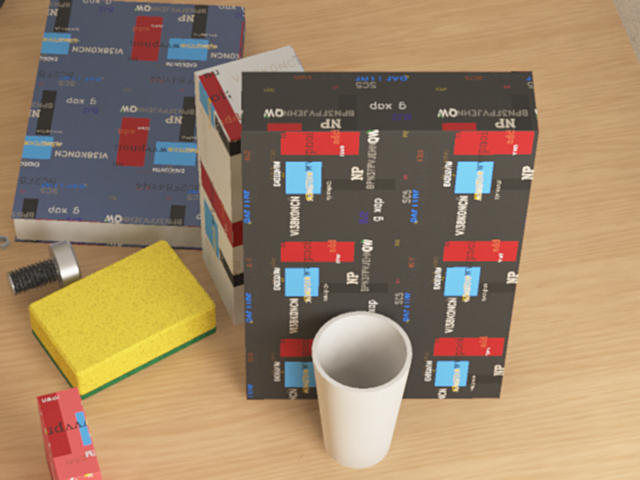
nearer the camera, the book at (119, 122) or the point at (235, 95):
point at (235, 95)
the bolt at (47, 270) camera depth (metres):
1.51
the point at (71, 435) depth (from camera) (metres):
1.36
camera range to the box at (384, 219) (metres):
1.32
nearer to lens (the point at (468, 182) / the point at (57, 218)):
point at (468, 182)
distance from camera to the sponge at (122, 319) (metres):
1.48
the point at (495, 170) depth estimate (metres):
1.28
